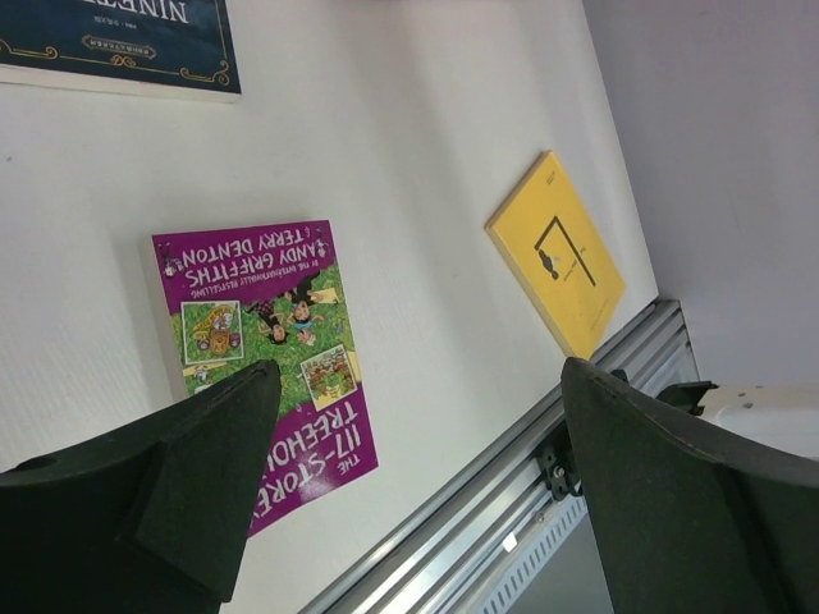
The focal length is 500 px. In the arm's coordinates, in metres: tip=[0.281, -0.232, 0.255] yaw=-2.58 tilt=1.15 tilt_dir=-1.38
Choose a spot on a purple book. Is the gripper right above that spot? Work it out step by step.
Purple book: at (251, 293)
Spot straight below the gripper: (198, 377)
Offset right in the image ~ 0.023 m
Offset up in the image ~ 0.055 m
Image right, in the arm's axes = (cos(yaw), sin(yaw)) = (cos(-2.58), sin(-2.58)) = (-0.846, -0.533)
Image up, in the arm's axes = (-sin(yaw), cos(yaw)) = (0.533, -0.846)
Move = offset right * image right + offset up * image up = 0.023 * (-0.846, -0.533) + 0.055 * (0.533, -0.846) = (0.010, -0.059) m
Target = tip + move = (0.281, -0.232) + (0.010, -0.059) = (0.291, -0.291) m
Length of the move = sqrt(0.010**2 + (-0.059)**2) = 0.060 m
Lined up (within 0.02 m)? 0.060 >= 0.02, so no
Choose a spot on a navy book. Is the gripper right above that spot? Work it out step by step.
Navy book: at (155, 47)
Spot straight below the gripper: (198, 377)
Offset right in the image ~ -0.047 m
Offset up in the image ~ 0.205 m
Image right, in the arm's axes = (cos(yaw), sin(yaw)) = (cos(-2.58), sin(-2.58)) = (-0.846, -0.533)
Image up, in the arm's axes = (-sin(yaw), cos(yaw)) = (0.533, -0.846)
Move = offset right * image right + offset up * image up = -0.047 * (-0.846, -0.533) + 0.205 * (0.533, -0.846) = (0.149, -0.148) m
Target = tip + move = (0.281, -0.232) + (0.149, -0.148) = (0.430, -0.380) m
Length of the move = sqrt(0.149**2 + (-0.148)**2) = 0.210 m
Lined up (within 0.02 m)? 0.210 >= 0.02, so no
